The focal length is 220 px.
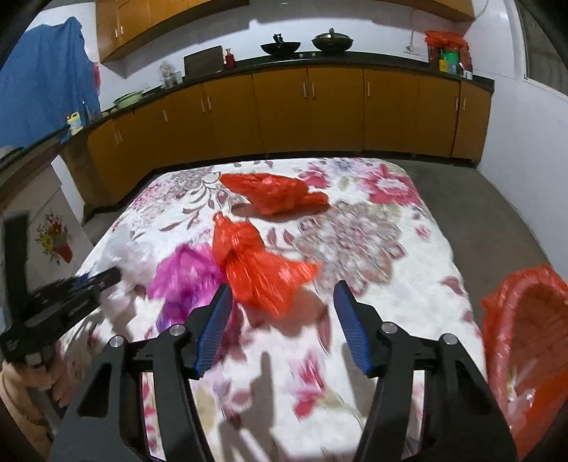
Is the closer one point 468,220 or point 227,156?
point 468,220

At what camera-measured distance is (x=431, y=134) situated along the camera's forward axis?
1285 millimetres

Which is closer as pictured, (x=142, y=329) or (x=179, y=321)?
(x=179, y=321)

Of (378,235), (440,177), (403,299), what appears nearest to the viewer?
(403,299)

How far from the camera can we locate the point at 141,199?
0.395m

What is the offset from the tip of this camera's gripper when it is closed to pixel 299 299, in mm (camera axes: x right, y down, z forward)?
(14, 26, 64)

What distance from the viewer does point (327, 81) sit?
1.202 m

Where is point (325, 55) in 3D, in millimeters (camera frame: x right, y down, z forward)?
(322, -1348, 1260)

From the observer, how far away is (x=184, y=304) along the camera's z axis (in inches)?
6.02

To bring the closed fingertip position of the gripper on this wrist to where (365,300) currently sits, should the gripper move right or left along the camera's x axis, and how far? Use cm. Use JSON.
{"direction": "right", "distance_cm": 7.3}

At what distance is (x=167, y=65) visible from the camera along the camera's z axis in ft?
4.609

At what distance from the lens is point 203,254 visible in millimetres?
178

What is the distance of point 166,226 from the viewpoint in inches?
12.16

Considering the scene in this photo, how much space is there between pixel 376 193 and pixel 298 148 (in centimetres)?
138.6

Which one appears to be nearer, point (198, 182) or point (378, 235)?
point (378, 235)

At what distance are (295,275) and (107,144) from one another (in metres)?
1.906

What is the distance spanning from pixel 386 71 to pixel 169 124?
1.717 meters

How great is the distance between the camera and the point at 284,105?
1.355 metres

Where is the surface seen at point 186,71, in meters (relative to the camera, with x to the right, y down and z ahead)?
(-0.955, -1.564, 1.577)

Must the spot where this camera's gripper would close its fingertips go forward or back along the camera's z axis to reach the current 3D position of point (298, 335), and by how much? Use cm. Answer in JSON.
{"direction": "forward", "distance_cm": 3.7}

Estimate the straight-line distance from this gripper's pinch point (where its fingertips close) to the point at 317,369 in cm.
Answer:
7.5

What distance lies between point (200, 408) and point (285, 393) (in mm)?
70

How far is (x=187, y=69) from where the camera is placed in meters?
1.560

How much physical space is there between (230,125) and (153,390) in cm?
168.0

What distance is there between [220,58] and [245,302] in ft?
7.260

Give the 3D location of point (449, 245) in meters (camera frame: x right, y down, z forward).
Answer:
(0.208, 0.019, 0.217)

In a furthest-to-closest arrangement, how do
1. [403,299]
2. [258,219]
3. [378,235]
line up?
[258,219] → [378,235] → [403,299]
